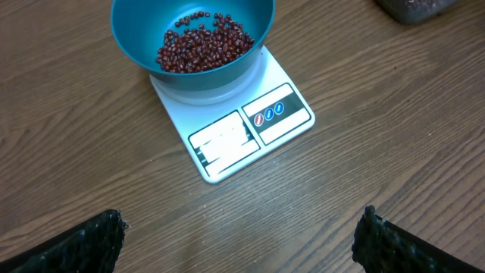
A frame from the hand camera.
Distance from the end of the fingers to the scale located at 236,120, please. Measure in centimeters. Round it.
Close to 21 cm.

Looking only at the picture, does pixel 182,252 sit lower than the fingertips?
Yes.

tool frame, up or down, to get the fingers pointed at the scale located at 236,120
Move down.

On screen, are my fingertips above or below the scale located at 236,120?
In the 2D image, the fingertips are below the scale located at 236,120.

